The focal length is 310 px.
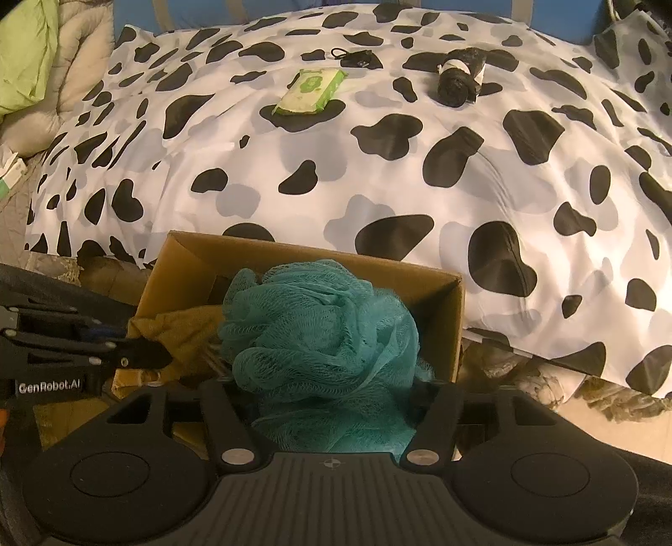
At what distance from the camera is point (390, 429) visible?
0.10m

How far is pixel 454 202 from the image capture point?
0.24 metres

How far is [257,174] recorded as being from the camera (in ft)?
0.96

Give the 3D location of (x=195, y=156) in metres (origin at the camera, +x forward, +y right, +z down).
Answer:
(0.303, -0.150, -0.150)

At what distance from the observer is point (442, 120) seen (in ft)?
0.89

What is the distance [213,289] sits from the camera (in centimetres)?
33.4

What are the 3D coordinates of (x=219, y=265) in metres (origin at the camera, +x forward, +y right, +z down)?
(0.302, -0.112, -0.027)

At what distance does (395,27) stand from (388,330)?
558mm

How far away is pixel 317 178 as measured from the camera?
27.9cm

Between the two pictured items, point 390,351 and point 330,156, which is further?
point 330,156

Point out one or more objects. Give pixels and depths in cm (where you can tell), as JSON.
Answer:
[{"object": "black roll", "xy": [458, 78], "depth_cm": 26.2}, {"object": "cow-print bed", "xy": [420, 177], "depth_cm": 25.5}, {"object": "wipes pack", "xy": [313, 93], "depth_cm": 30.5}, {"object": "teal mesh bath pouf", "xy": [319, 332]}, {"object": "open brown cardboard box", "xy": [456, 319], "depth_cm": 18.9}]

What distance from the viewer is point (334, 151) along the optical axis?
0.909 ft

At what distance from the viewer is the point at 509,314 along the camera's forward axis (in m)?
0.25

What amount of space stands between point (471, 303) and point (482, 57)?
1.006 feet

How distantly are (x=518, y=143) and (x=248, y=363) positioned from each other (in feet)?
1.00

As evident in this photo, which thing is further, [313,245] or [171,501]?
[313,245]

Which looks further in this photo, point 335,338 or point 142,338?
point 142,338

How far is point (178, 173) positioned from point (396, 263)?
257mm
